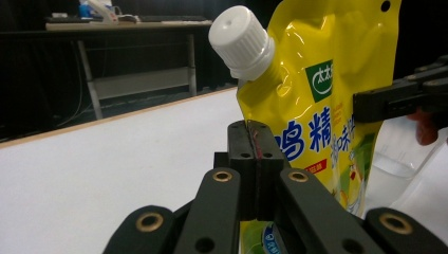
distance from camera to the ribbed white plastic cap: 4 inches
